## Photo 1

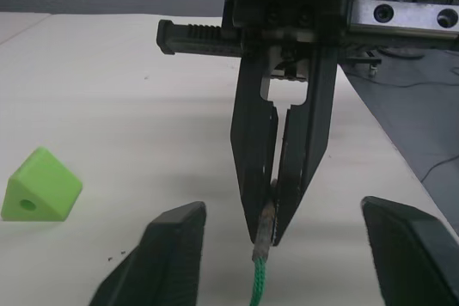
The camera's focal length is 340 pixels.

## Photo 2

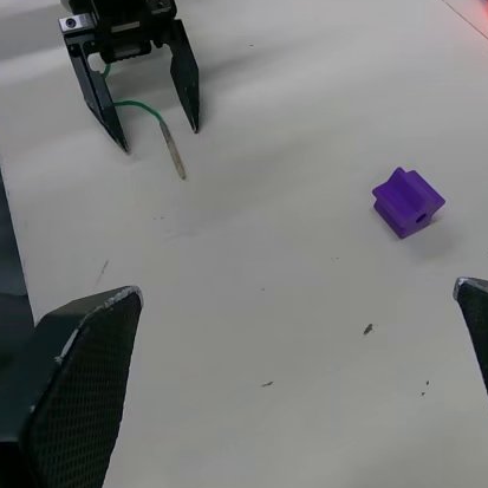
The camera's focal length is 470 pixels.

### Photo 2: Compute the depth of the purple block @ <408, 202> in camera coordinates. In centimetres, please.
It's about 27.1 centimeters away.

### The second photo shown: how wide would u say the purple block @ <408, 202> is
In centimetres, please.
3.2 centimeters, roughly.

